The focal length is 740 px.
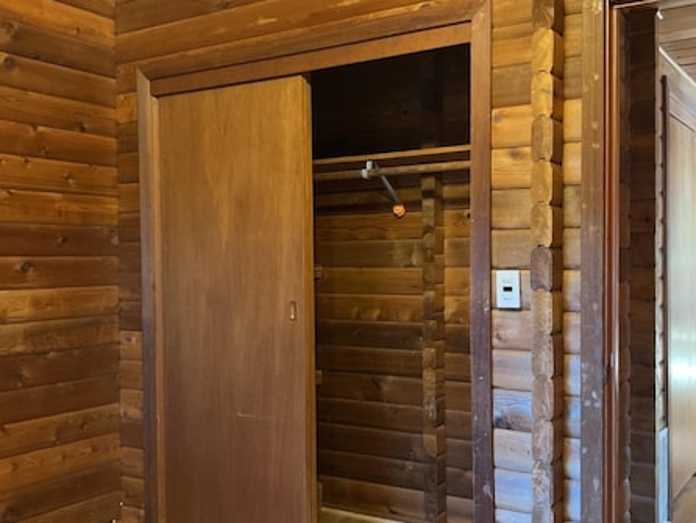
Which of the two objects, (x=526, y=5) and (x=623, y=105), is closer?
(x=526, y=5)

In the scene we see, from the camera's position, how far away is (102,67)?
3274mm

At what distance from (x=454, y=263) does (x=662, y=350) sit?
102 cm

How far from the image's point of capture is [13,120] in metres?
2.93

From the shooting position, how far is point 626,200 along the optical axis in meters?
2.88

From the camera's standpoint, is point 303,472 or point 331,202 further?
point 331,202

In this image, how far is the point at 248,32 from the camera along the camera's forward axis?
2903 millimetres

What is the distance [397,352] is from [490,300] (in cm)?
128

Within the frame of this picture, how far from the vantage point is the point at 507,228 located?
233 cm

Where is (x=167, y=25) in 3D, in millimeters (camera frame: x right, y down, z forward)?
(-763, -998, 3145)

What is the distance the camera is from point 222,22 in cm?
297

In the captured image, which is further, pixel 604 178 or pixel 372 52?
pixel 372 52

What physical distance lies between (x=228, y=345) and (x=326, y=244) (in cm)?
97

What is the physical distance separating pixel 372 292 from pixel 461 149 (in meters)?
1.00

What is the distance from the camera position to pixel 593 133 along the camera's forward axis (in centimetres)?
221

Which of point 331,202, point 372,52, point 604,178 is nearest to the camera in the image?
point 604,178

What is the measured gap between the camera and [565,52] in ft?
7.46

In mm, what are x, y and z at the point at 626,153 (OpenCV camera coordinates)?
(1101, -426, 2900)

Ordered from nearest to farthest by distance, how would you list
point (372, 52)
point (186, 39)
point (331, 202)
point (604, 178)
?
point (604, 178) < point (372, 52) < point (186, 39) < point (331, 202)

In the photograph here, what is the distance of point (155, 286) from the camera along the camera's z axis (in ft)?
10.5

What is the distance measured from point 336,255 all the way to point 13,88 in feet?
5.39

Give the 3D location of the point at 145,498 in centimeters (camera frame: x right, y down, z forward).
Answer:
(-88, 103, 323)

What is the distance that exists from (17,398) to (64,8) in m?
1.62
